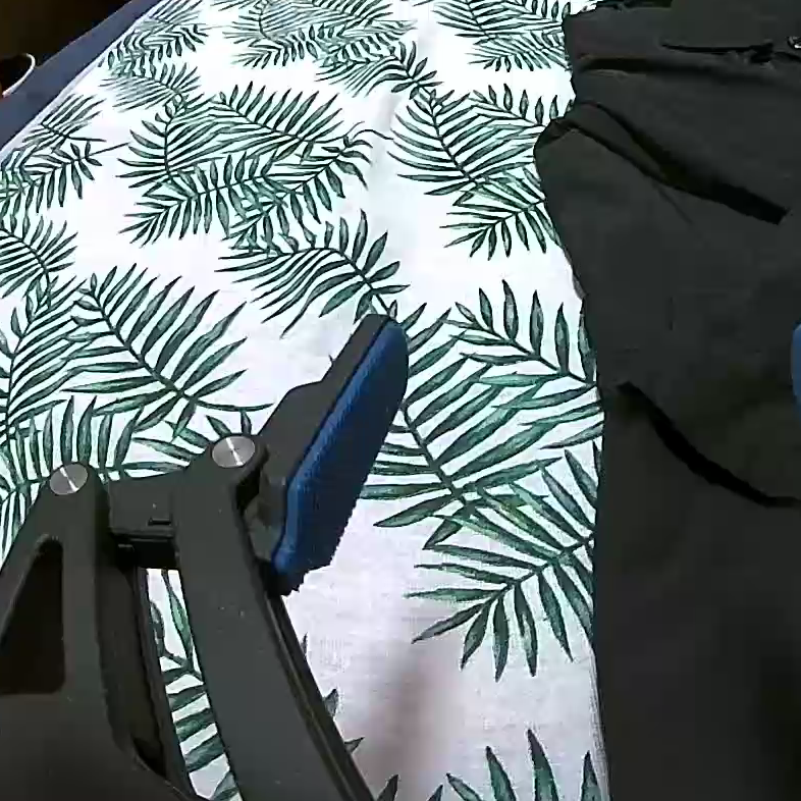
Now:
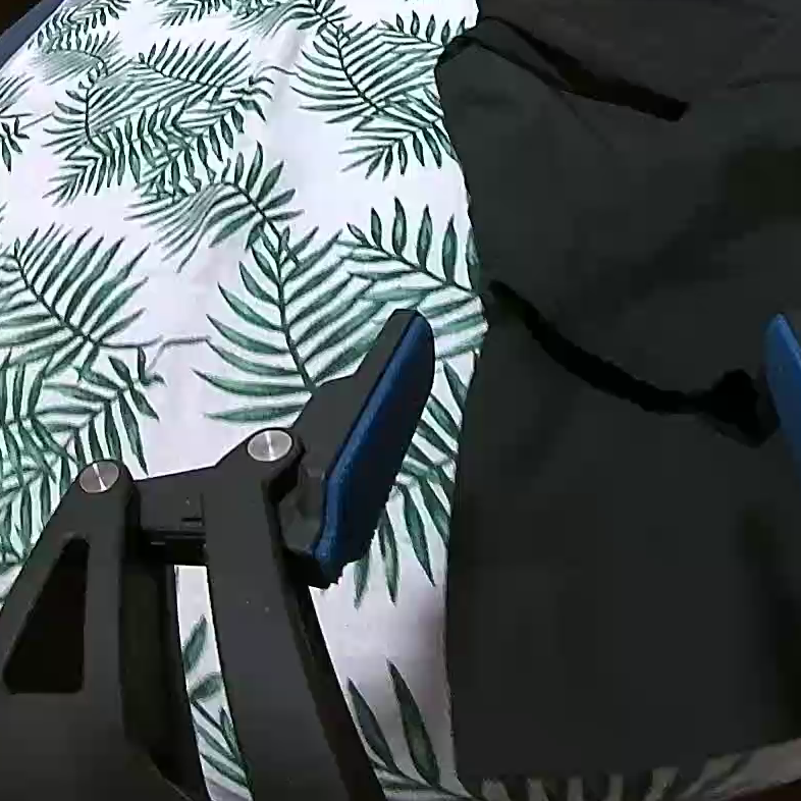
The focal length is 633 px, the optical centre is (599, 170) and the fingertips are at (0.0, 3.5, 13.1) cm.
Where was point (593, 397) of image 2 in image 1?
[711, 495]
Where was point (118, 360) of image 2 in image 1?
[218, 421]
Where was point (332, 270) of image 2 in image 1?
[445, 349]
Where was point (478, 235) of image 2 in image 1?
[591, 328]
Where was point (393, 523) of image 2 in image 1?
[530, 601]
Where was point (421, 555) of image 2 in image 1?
[559, 634]
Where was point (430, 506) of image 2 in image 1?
[565, 588]
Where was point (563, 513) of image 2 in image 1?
[694, 599]
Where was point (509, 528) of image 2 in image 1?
[640, 614]
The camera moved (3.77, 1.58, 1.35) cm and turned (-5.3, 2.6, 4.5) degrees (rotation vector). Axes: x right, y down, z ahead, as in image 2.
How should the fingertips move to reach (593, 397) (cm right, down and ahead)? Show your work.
Match in image 1: (711, 495)
Lens distortion: too large to triangulate
Depth by eye ≈ 17.8 cm
Right of the camera ≈ -0.2 cm
Down from the camera ≈ 6.7 cm
Offset = (right, down, depth) - fingertips = (-0.2, 6.7, 17.8) - (0.0, 3.5, 13.1) = (-0.2, 3.2, 4.7) cm
Between the fingers? no
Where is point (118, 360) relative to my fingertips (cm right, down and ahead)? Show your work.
Match in image 1: (218, 421)
Lens distortion: too large to triangulate
Depth by eye ≈ 17.8 cm
Right of the camera ≈ -18.0 cm
Down from the camera ≈ 7.1 cm
Offset = (right, down, depth) - fingertips = (-18.0, 7.1, 17.8) - (0.0, 3.5, 13.1) = (-18.0, 3.6, 4.7) cm
Between the fingers? no
